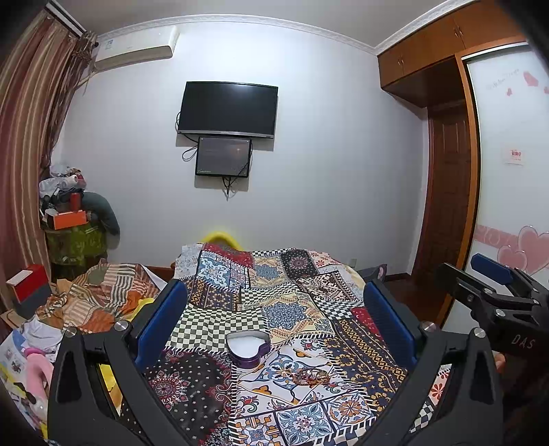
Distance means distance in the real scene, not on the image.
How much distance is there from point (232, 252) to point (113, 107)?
165.8 centimetres

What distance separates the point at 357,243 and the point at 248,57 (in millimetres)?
1944

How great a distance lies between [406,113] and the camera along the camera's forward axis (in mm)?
1742

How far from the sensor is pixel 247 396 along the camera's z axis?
25.5cm

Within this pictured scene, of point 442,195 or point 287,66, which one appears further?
point 442,195

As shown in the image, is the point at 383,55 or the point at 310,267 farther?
the point at 383,55

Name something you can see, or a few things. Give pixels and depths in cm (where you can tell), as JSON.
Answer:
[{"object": "cluttered stand", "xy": [73, 219]}, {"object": "red box", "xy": [29, 286]}, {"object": "patchwork cloth", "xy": [356, 347], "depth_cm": 40.0}, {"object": "purple heart-shaped tin", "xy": [248, 347], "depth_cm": 39.9}, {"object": "crumpled striped cloth", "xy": [100, 298]}]

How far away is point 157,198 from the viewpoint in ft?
4.812

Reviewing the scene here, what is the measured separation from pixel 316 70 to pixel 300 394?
2067 millimetres

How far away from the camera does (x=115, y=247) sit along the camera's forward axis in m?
1.450

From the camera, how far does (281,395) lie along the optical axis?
24.4 cm

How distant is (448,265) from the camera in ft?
0.353

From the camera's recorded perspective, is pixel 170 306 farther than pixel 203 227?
No

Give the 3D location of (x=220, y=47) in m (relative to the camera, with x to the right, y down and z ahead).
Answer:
(-0.469, -1.486, 1.306)

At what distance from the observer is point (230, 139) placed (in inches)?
56.52

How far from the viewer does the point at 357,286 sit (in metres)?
0.804

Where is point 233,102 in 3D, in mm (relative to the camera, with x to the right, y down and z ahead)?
(-313, -888, 1382)

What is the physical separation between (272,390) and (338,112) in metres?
1.911
